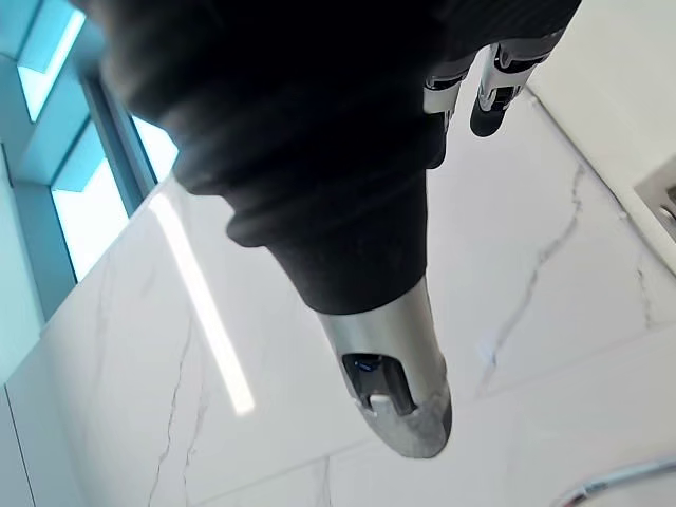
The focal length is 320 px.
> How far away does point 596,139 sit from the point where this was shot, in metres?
0.371 m.
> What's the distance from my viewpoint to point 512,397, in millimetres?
507 mm.
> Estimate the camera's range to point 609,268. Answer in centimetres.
46.2 cm.
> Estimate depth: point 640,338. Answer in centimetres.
44.3 cm.
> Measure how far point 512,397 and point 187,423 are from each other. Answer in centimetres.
65.3 cm.
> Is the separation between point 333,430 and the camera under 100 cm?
Yes.
